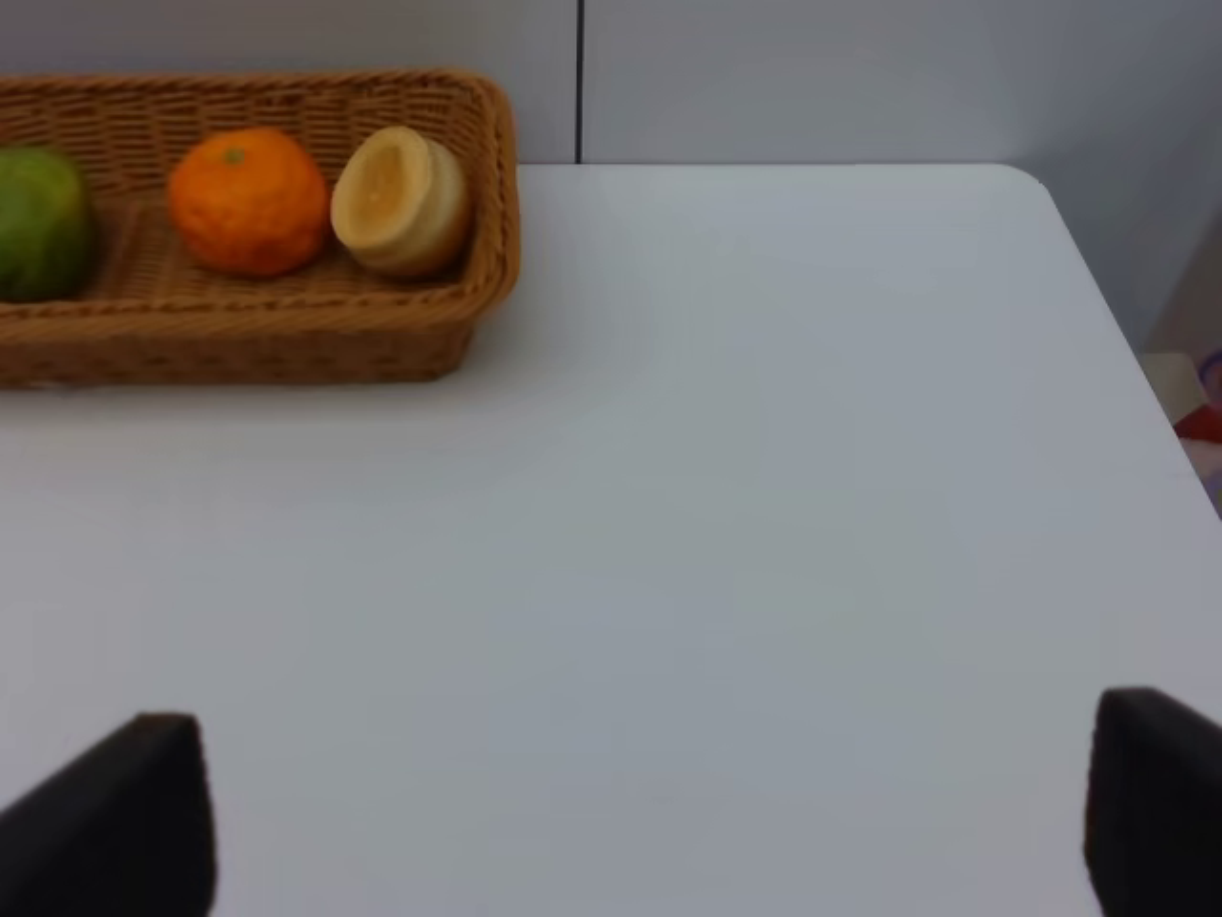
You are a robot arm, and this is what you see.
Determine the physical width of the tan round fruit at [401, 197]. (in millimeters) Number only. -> 70
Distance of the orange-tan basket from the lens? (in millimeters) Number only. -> 511
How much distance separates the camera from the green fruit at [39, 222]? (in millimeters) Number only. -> 527
